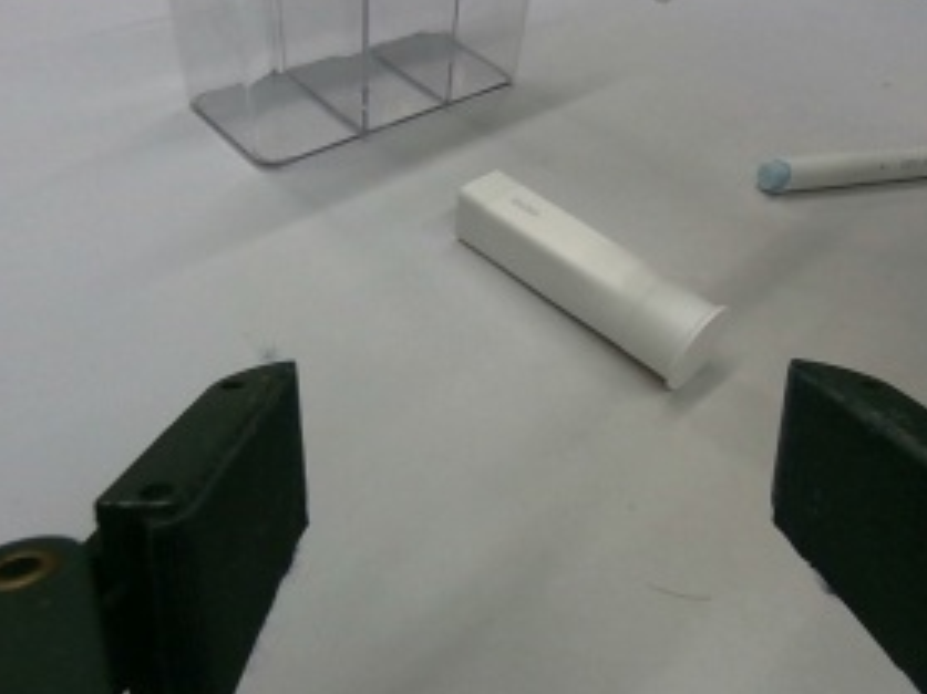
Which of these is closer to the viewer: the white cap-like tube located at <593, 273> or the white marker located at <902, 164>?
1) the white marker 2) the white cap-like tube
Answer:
2
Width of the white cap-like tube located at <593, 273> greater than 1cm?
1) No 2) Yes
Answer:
2
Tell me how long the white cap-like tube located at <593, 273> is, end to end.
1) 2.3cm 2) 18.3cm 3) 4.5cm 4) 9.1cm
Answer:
4
